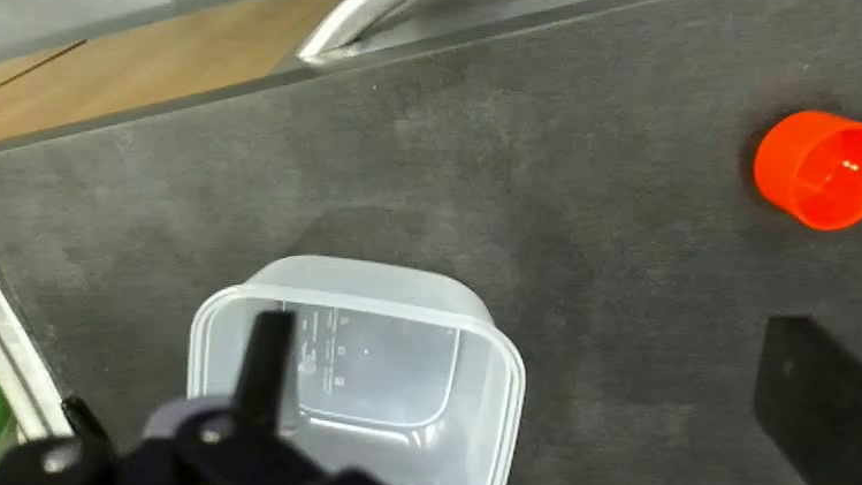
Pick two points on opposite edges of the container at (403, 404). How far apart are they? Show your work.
True size ≈ 16.5 cm
Opposite edges: (227, 288), (515, 440)
Size in pixels = sqrt((515 - 227)^2 + (440 - 288)^2) = 326 px
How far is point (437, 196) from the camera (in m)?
0.476
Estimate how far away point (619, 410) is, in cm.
52.4
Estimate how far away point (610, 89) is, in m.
0.437
